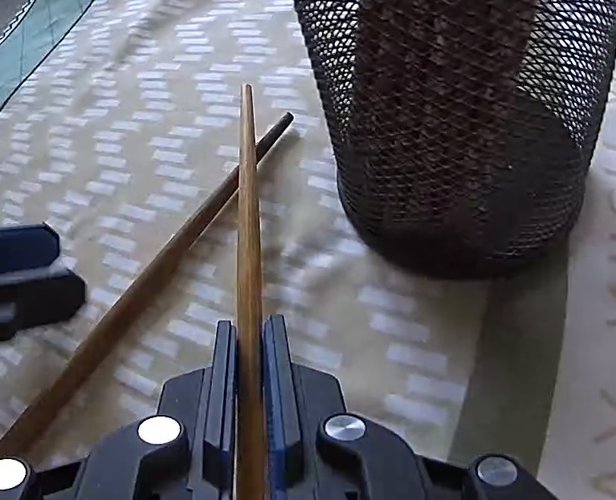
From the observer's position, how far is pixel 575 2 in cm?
6.9

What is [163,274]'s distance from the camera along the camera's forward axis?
0.509 ft

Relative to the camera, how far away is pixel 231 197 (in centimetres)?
16.9

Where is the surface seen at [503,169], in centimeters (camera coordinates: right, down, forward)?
(4.3, -1.7, 10.0)

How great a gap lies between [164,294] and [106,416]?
0.04 metres

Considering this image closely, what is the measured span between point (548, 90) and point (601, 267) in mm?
66

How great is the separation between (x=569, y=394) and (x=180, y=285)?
0.12 meters

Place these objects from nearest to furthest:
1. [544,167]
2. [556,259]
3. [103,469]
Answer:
[103,469] < [544,167] < [556,259]

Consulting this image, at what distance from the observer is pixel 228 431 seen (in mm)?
84

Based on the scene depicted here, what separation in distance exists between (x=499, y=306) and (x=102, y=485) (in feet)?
0.34

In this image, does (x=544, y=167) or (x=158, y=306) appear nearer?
(x=544, y=167)

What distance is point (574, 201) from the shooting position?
12.3 cm

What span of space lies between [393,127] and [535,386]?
0.07 meters

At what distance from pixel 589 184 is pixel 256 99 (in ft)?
0.43

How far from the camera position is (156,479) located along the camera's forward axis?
73 millimetres

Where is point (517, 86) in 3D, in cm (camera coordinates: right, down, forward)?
(3.9, -2.9, 8.1)

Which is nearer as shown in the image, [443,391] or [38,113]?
[443,391]

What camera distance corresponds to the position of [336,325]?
0.14 metres

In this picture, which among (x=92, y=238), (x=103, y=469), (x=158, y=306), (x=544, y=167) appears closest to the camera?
(x=103, y=469)

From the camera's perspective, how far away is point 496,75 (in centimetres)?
7.9

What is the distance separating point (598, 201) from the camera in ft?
0.44

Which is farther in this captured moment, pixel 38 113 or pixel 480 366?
pixel 38 113

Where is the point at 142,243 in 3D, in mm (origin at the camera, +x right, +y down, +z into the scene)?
(-57, -2, 165)
